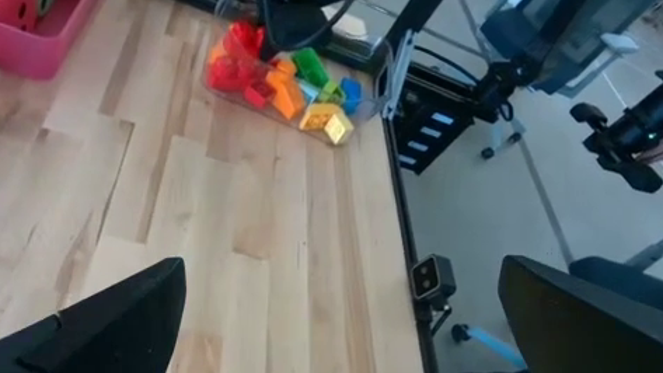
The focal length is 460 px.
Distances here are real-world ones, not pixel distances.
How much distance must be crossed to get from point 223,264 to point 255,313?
0.061 meters

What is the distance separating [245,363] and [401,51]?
56.2 cm

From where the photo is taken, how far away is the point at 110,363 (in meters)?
0.071

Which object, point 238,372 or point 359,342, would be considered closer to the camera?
point 238,372

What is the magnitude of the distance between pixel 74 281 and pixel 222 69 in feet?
1.102

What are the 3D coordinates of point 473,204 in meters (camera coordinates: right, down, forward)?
(0.672, 0.085, 2.213)

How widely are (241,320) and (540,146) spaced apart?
2.828 meters

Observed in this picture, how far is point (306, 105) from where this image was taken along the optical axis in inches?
25.72

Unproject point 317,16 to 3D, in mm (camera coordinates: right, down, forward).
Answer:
(-17, -190, 509)

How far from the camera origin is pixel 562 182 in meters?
2.732

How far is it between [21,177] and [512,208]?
2269 millimetres

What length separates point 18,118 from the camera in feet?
1.487

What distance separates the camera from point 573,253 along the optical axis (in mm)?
2356

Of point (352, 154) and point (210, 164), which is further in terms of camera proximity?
point (352, 154)

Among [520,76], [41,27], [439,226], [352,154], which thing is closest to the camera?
[41,27]

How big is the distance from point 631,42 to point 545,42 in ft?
1.315

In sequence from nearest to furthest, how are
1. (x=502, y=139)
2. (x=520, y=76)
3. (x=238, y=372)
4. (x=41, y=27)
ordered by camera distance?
(x=238, y=372)
(x=41, y=27)
(x=520, y=76)
(x=502, y=139)

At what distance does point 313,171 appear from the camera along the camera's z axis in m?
0.613

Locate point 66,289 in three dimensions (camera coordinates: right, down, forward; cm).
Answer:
(-23.1, 9.0, 38.0)

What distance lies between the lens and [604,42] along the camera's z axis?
7.189ft

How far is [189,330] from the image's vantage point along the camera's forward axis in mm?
411

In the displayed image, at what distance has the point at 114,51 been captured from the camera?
0.572 meters
